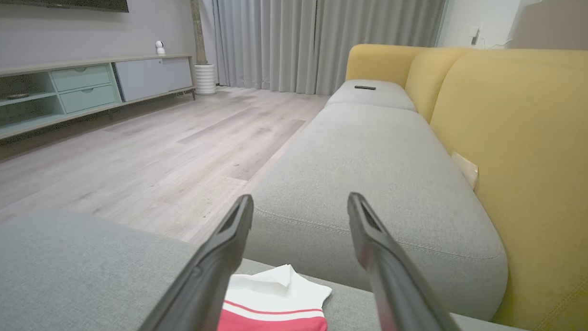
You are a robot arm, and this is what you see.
Give me the range from the camera to the grey cushion located at <62, 273>.
=> 0.294 m
Say how far the grey cushion located at <62, 273> is from pixel <363, 235>.
=> 0.414 m
What distance is the jersey located at <278, 302> from the camera at?
=> 0.273 m
